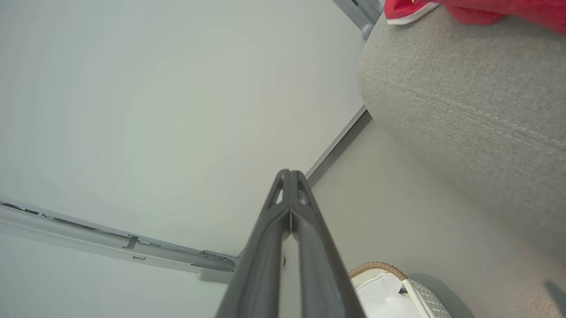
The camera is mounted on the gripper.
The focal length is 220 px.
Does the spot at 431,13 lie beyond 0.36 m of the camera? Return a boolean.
false

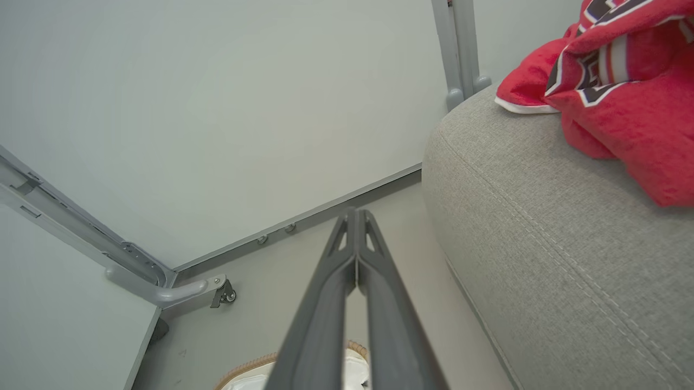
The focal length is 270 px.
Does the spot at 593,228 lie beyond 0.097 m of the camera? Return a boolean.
true

